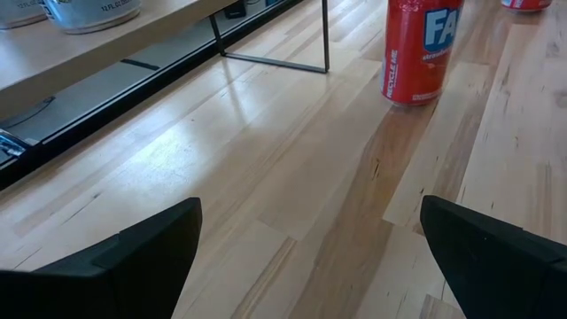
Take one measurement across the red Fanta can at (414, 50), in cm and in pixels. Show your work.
True span ≈ 6.2 cm
Opposite edges: (385, 47), (450, 54)
Span in pixels = sqrt((450 - 385)^2 + (54 - 47)^2) = 65 px
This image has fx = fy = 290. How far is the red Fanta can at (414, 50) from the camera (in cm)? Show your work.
Depth = focal length * true span / span in pixels = 290 * 6.2 / 65 = 27.7 cm
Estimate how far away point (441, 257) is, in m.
0.094
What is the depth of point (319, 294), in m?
0.188
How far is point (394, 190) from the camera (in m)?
0.240
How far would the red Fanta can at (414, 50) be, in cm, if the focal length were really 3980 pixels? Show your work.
Depth = focal length * true span / span in pixels = 3980 * 6.2 / 65 = 379.6 cm
